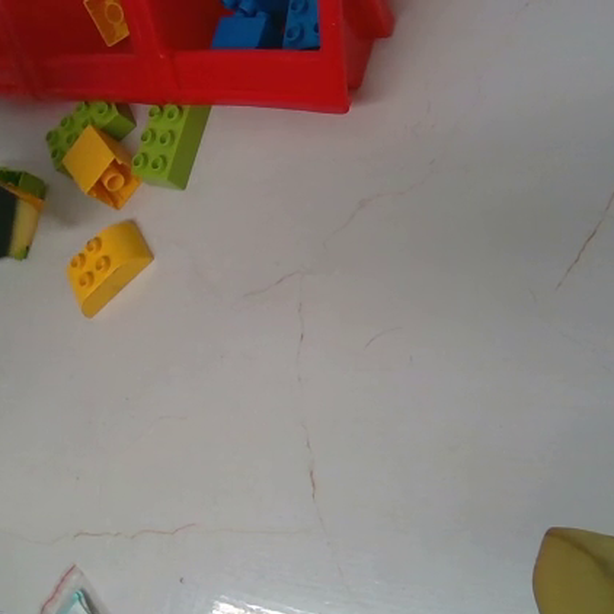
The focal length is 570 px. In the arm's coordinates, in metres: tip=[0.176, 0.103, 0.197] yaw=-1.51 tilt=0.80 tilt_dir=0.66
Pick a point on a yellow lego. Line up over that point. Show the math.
Yellow lego: pixel (117, 255)
Going straight down, the gripper lands at: (460, 487)
Gap right in the image ≈ -0.194 m
Gap up in the image ≈ 0.134 m
Image right, in the arm's axes = (cos(yaw), sin(yaw)) = (cos(-1.51), sin(-1.51)) = (0.061, -0.998)
Image up, in the arm's axes = (-sin(yaw), cos(yaw)) = (0.998, 0.061)
Move = gap right * image right + gap up * image up = -0.194 * (0.061, -0.998) + 0.134 * (0.998, 0.061) = (0.122, 0.202) m
New position = tip + move = (0.176, 0.103) + (0.122, 0.202) = (0.298, 0.305) m
Length of the move = sqrt(0.122^2 + 0.202^2) = 0.236 m
Lined up before the move (within 0.02 m)? 0.236 >= 0.02, so no
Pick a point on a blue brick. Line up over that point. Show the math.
Blue brick: pixel (239, 32)
Going straight down, the gripper lands at: (460, 487)
Gap right in the image ≈ -0.097 m
Gap up in the image ≈ 0.240 m
Image right, in the arm's axes = (cos(yaw), sin(yaw)) = (cos(-1.51), sin(-1.51)) = (0.061, -0.998)
Image up, in the arm's axes = (-sin(yaw), cos(yaw)) = (0.998, 0.061)
Move = gap right * image right + gap up * image up = -0.097 * (0.061, -0.998) + 0.240 * (0.998, 0.061) = (0.234, 0.111) m
New position = tip + move = (0.176, 0.103) + (0.234, 0.111) = (0.410, 0.214) m
Length of the move = sqrt(0.234^2 + 0.111^2) = 0.259 m
Lined up before the move (within 0.02 m)? 0.259 >= 0.02, so no
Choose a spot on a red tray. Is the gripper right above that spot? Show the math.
Red tray: pixel (38, 50)
Going straight down, the gripper lands at: (460, 487)
Gap right in the image ≈ -0.244 m
Gap up in the image ≈ 0.276 m
Image right, in the arm's axes = (cos(yaw), sin(yaw)) = (cos(-1.51), sin(-1.51)) = (0.061, -0.998)
Image up, in the arm's axes = (-sin(yaw), cos(yaw)) = (0.998, 0.061)
Move = gap right * image right + gap up * image up = -0.244 * (0.061, -0.998) + 0.276 * (0.998, 0.061) = (0.261, 0.260) m
New position = tip + move = (0.176, 0.103) + (0.261, 0.260) = (0.437, 0.363) m
Length of the move = sqrt(0.261^2 + 0.260^2) = 0.368 m
Lined up (within 0.02 m)? 0.368 >= 0.02, so no
